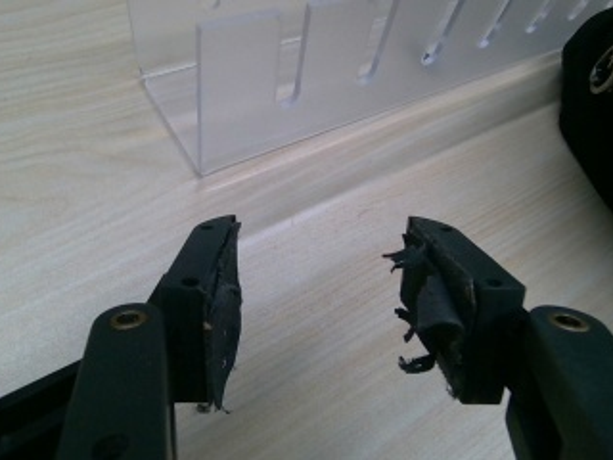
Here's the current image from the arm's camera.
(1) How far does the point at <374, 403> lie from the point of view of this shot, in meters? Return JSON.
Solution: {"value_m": 0.139}
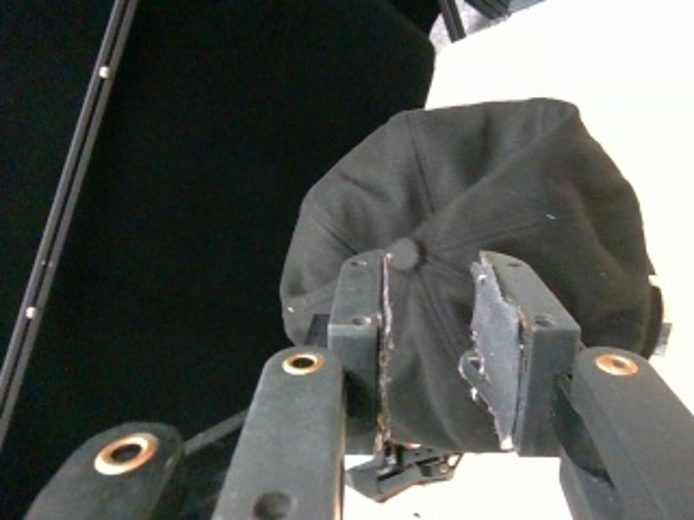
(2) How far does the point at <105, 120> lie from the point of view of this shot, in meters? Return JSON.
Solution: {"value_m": 1.100}
